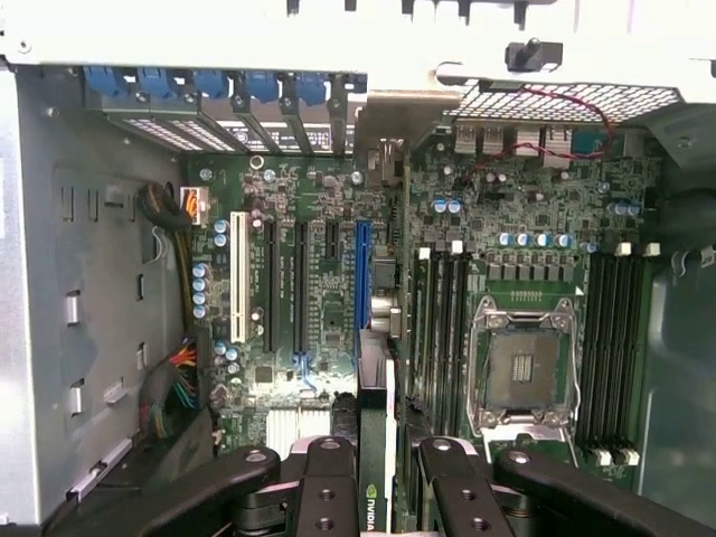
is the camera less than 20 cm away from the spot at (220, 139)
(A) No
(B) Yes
A
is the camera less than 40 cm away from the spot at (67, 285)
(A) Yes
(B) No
A
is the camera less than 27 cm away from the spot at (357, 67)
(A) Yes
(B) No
A
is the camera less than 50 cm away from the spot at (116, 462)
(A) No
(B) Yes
B
